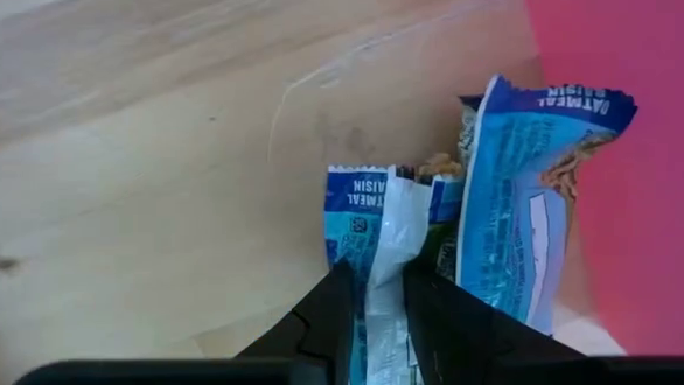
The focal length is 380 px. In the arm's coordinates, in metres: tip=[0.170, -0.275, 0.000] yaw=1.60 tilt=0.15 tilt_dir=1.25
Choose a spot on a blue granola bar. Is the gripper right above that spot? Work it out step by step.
Blue granola bar: pixel (376, 222)
Spot straight below the gripper: (376, 274)
Error right in the picture: about -0.002 m
Error up in the picture: about 0.020 m
Picture right, in the arm's axes = (cos(yaw), sin(yaw)) = (cos(1.60), sin(1.60)) = (-0.029, 1.000)
Picture up, in the arm's axes = (-sin(yaw), cos(yaw)) = (-1.000, -0.029)
Move = error right * picture right + error up * picture up = -0.002 * (-0.029, 1.000) + 0.020 * (-1.000, -0.029) = (-0.020, -0.003) m
Goal = tip + move = (0.170, -0.275) + (-0.020, -0.003) = (0.150, -0.278) m
Distance to move = sqrt((-0.020)^2 + (-0.003)^2) = 0.02022 m
Lined up (within 0.02 m)? 0.02022 >= 0.02, so no
